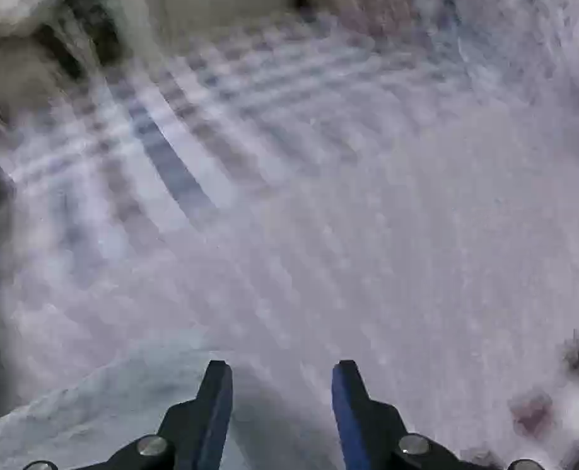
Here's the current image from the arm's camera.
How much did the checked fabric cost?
Can't tell from the photo.
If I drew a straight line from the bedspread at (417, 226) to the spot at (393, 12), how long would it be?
40.6 centimetres
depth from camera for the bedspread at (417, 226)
The camera is 28.7 centimetres from the bedspread at (417, 226).
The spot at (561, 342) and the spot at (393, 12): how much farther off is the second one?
Estimated 30.3 centimetres.
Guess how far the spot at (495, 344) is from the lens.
It's 21.4 centimetres away.
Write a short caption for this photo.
A blurry view past two dark gripper fingers of soft, pale fabric with a checked pattern farther back.
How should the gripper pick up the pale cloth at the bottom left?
Pinch a raised fold gently between the fingers and lift it slowly so it doesn't drag the fabric beneath.
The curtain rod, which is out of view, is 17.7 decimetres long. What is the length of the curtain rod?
17.7 decimetres
